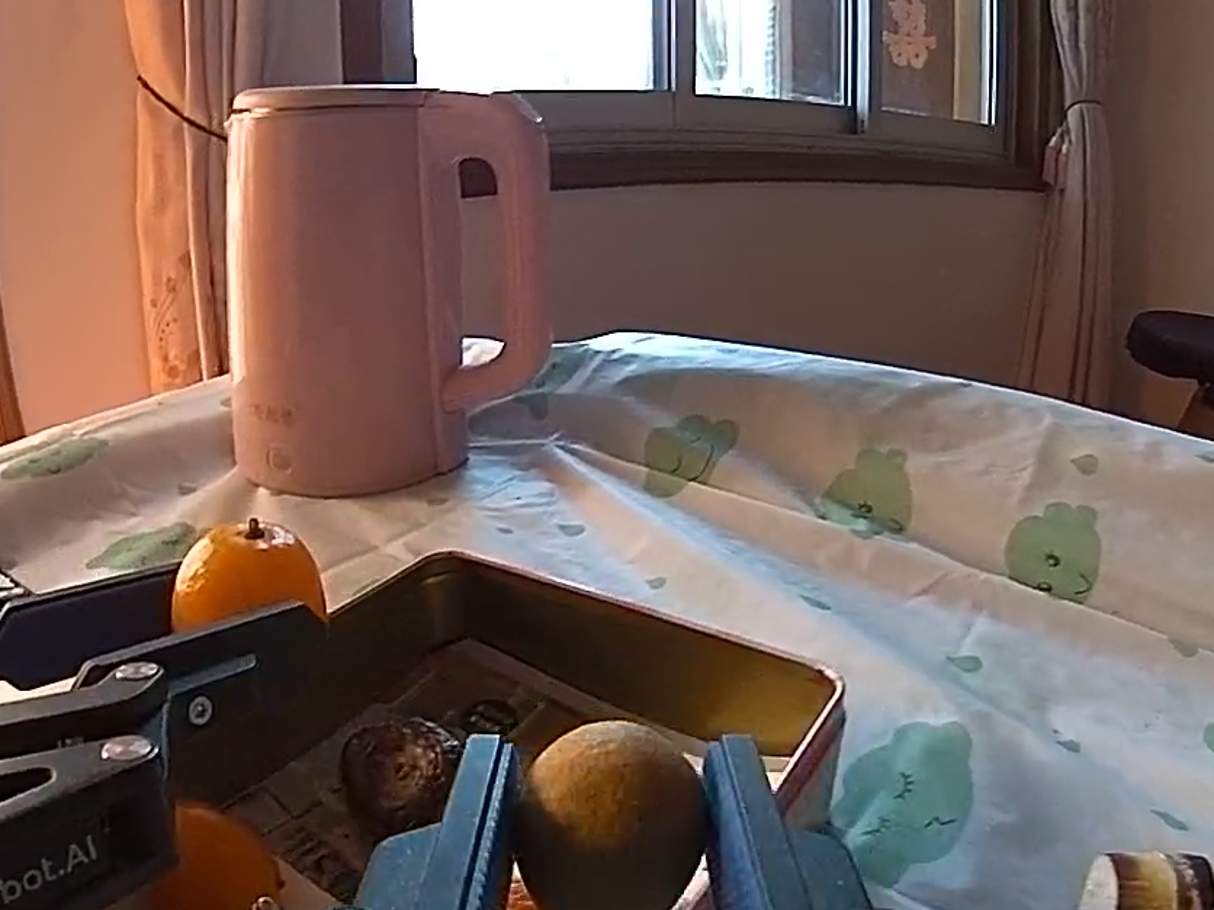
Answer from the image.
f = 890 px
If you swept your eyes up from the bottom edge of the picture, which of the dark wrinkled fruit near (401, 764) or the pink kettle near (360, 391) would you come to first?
The dark wrinkled fruit.

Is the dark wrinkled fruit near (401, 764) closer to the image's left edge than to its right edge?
Yes.

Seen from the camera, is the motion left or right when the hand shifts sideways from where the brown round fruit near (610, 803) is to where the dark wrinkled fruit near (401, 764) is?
Left.

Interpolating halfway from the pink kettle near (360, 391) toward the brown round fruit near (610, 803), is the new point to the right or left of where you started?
Right.

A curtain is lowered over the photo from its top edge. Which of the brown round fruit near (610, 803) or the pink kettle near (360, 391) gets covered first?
The pink kettle.

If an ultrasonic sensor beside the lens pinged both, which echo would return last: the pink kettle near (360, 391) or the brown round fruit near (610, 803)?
The pink kettle.

